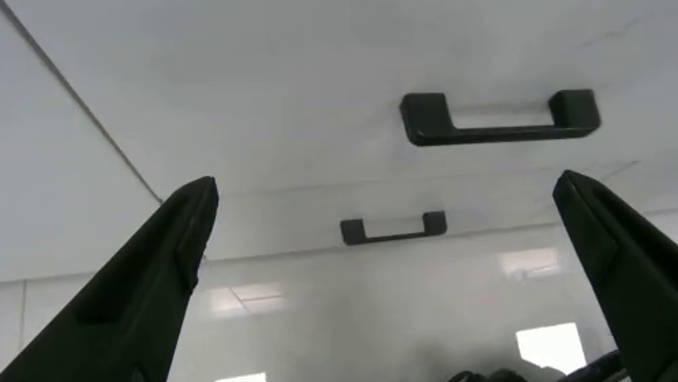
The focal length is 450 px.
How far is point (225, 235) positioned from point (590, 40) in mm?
291

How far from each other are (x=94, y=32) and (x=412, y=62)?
120mm

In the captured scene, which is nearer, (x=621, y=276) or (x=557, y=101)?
(x=621, y=276)

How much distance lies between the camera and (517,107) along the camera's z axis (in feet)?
0.778

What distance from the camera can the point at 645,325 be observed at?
0.285 ft

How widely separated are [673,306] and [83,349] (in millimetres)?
106

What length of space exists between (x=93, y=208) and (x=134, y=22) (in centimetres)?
16.3

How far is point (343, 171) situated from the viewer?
0.282m

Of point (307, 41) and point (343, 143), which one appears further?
point (343, 143)

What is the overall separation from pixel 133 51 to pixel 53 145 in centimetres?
8.1

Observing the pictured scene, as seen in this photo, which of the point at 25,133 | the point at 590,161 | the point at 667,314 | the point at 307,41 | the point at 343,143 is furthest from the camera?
the point at 590,161

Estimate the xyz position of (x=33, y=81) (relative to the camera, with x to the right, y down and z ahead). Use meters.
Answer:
(-0.115, -0.041, 0.174)

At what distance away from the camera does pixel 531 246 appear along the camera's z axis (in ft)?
2.422

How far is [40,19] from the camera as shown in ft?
0.491

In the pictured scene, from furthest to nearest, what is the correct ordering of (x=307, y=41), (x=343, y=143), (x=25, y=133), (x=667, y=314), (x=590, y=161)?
(x=590, y=161) > (x=343, y=143) > (x=25, y=133) > (x=307, y=41) > (x=667, y=314)

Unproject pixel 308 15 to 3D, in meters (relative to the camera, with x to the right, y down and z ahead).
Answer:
(-0.010, -0.062, 0.161)

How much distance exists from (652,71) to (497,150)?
93mm

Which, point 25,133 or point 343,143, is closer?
point 25,133

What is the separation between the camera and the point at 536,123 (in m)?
0.255

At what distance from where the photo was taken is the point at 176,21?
156 millimetres

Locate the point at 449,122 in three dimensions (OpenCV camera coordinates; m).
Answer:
(0.055, -0.034, 0.219)

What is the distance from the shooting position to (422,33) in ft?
0.578

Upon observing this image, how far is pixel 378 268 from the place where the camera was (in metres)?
0.684
